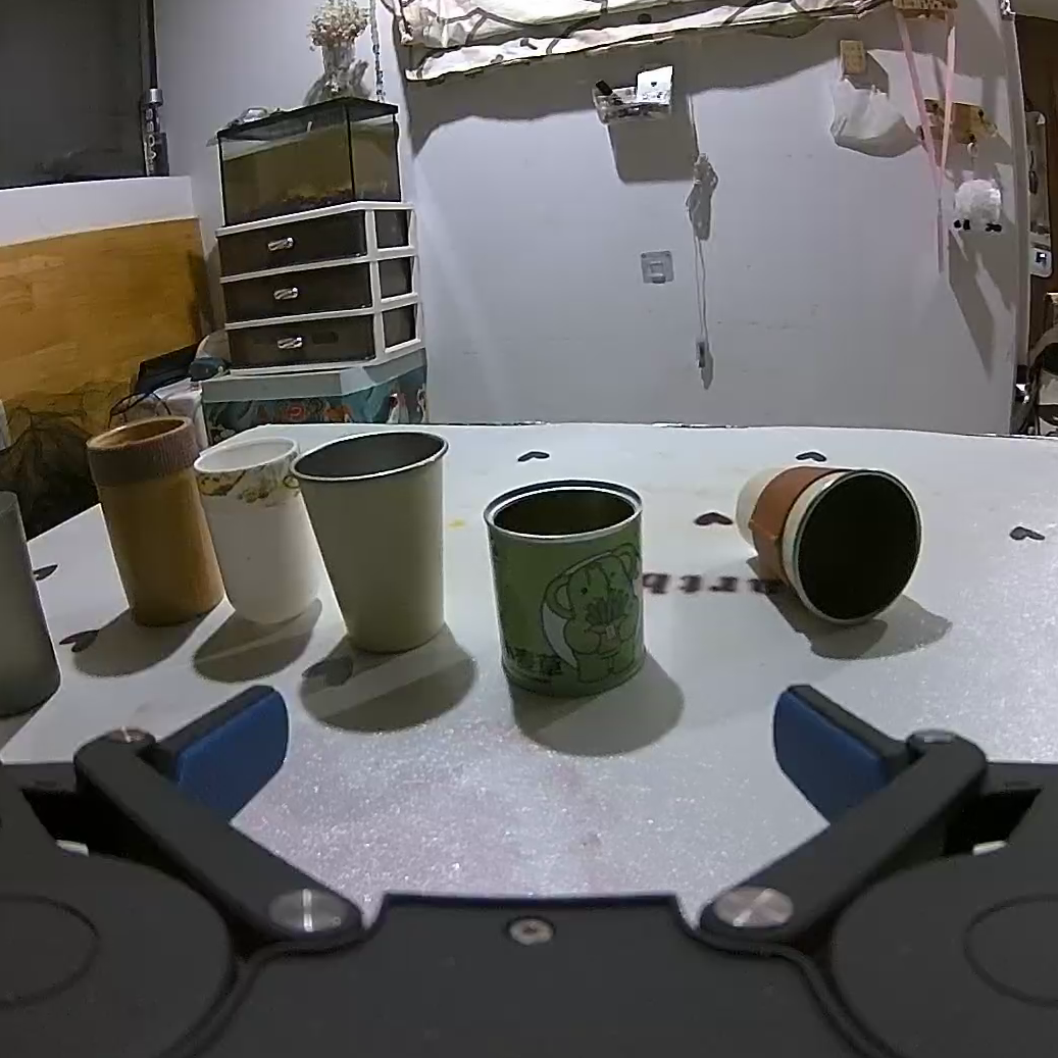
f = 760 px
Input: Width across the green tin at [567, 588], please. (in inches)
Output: 2.6in wide.
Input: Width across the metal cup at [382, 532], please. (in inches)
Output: 2.5in wide.
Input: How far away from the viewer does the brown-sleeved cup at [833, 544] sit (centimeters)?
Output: About 37.5cm.
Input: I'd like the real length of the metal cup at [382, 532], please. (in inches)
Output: 4.8in, roughly.
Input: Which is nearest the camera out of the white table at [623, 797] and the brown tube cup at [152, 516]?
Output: The white table is the nearer one.
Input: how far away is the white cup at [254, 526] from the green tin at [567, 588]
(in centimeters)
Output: roughly 18.6cm
